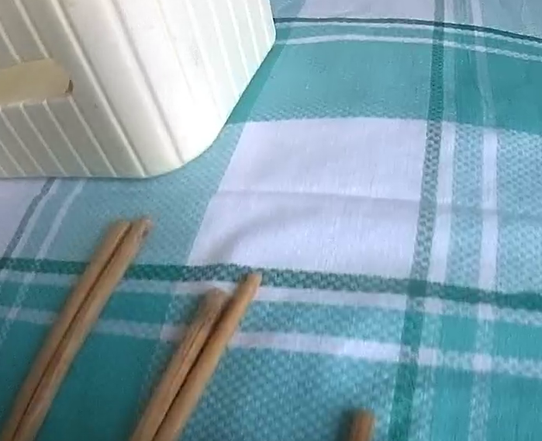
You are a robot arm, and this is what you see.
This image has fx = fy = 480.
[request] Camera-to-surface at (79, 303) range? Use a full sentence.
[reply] The camera's distance to the surface at (79, 303) comes out to 6.3 in.
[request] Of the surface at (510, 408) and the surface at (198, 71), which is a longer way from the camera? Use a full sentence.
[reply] Between the surface at (510, 408) and the surface at (198, 71), the greater distance from the camera belongs to the surface at (198, 71).
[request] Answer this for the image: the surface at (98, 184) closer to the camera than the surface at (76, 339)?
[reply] no
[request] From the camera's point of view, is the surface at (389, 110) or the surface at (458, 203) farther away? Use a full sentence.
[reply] In terms of distance to the camera, between the surface at (458, 203) and the surface at (389, 110) the larger belongs to the surface at (389, 110).
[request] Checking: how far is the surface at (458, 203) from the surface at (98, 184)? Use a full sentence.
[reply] The vector from the surface at (458, 203) to the surface at (98, 184) has a length of 5.9 in.
